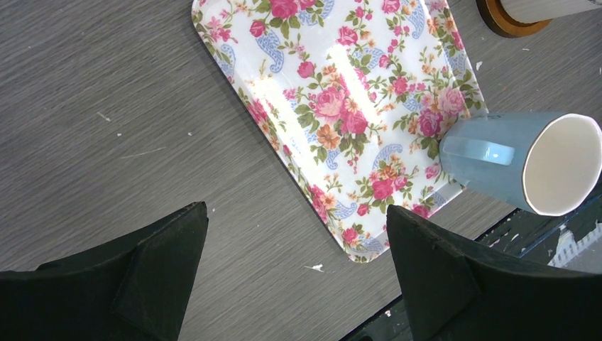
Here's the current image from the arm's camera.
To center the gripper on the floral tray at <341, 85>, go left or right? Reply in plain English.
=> The floral tray lies to the gripper's right.
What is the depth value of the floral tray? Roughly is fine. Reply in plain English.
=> In camera coordinates, the floral tray has a depth of 29 cm.
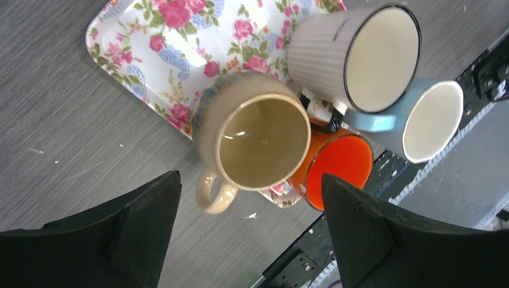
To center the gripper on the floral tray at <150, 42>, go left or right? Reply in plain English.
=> The floral tray at <150, 42> lies to the gripper's left.
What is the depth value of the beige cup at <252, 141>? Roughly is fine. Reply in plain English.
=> In camera coordinates, the beige cup at <252, 141> has a depth of 27 cm.
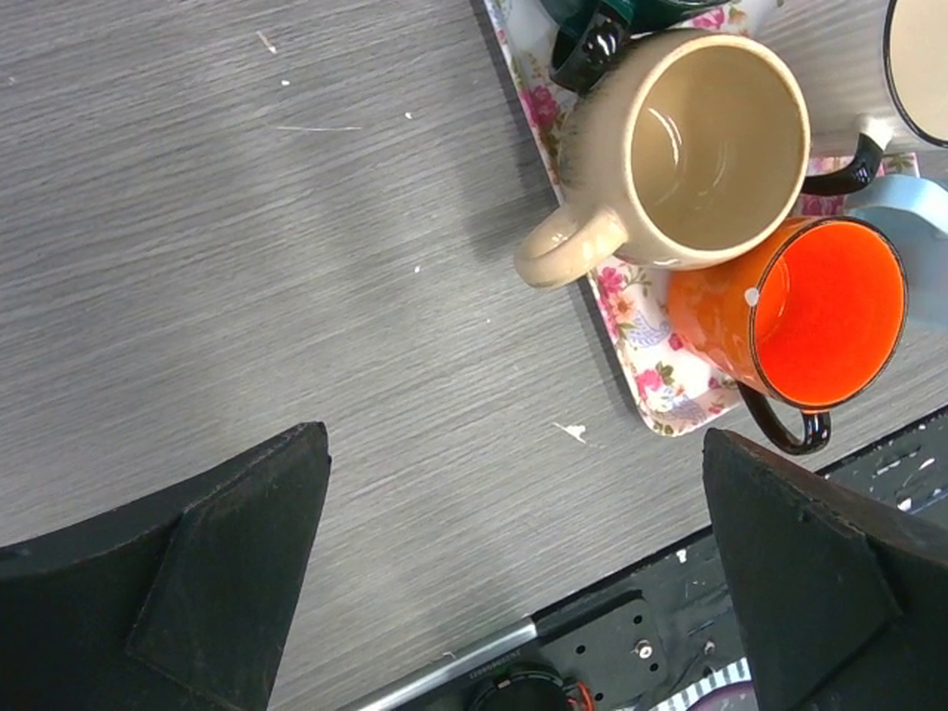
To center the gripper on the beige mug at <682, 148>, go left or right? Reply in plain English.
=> The beige mug at <682, 148> lies to the gripper's right.
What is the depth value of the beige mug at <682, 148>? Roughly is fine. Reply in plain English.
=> In camera coordinates, the beige mug at <682, 148> has a depth of 32 cm.
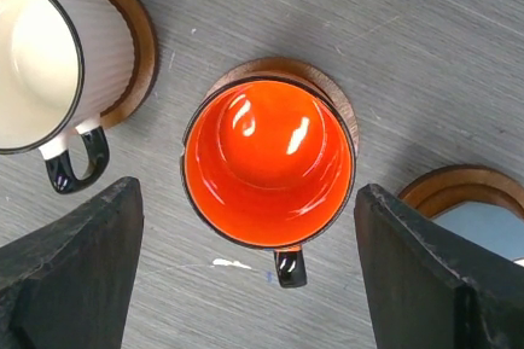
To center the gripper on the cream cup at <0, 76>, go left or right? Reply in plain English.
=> The cream cup at <0, 76> lies to the gripper's left.
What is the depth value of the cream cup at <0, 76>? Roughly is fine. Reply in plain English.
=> In camera coordinates, the cream cup at <0, 76> has a depth of 29 cm.
